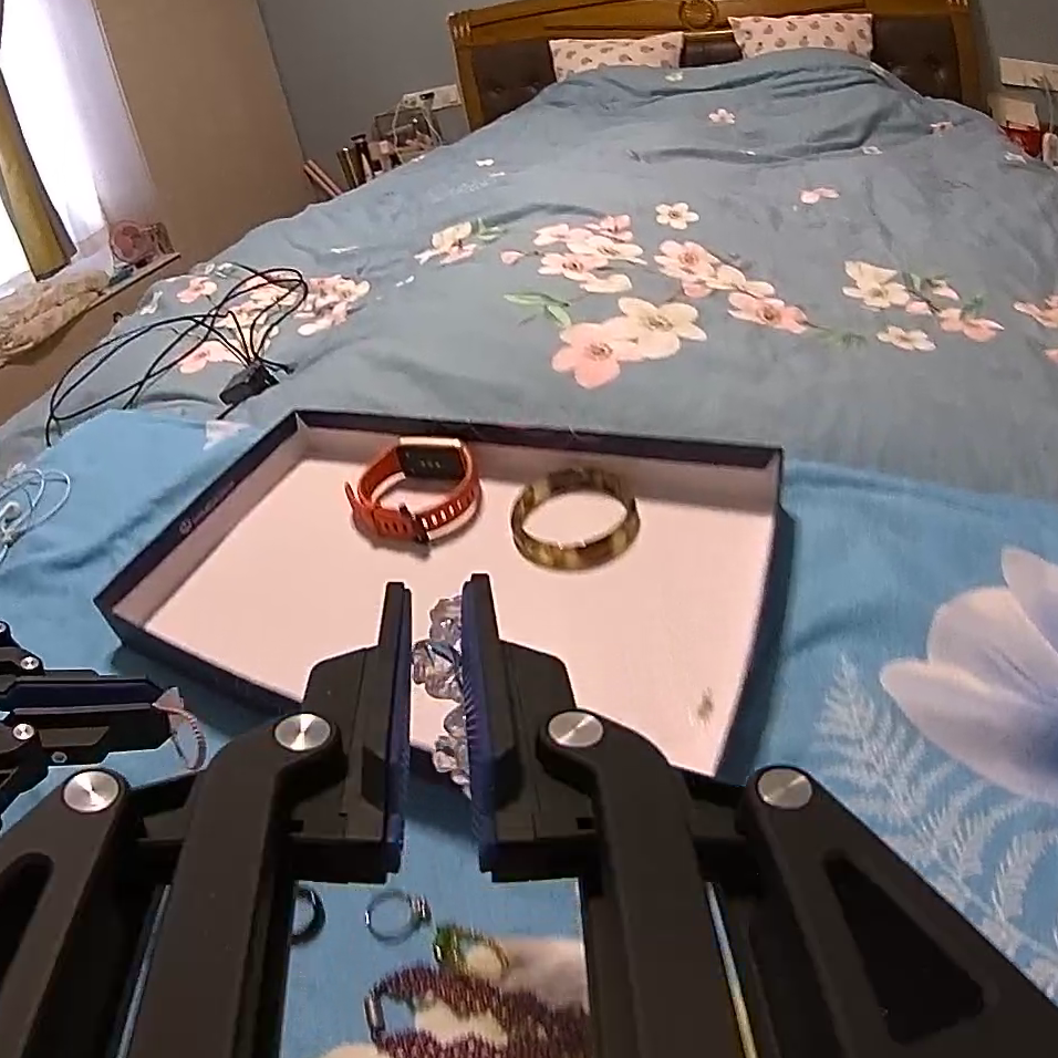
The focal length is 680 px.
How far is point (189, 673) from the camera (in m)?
0.291
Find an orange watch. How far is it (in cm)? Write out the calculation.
Location: (436, 460)
Endpoints: (362, 529), (469, 452)
Size in the image = √((469 - 362)² + (529 - 452)²) = 132 px
Physical size ≈ 7.1 cm
Distance from the camera = focal length × physical size / size in the image = 680 × 7.1 / 132 = 36.6 cm
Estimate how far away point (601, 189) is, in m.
0.972
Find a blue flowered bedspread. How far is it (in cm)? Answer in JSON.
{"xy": [940, 306], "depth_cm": 58.7}
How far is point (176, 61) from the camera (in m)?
2.314
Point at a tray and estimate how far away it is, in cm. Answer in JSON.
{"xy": [263, 580], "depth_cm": 35.1}
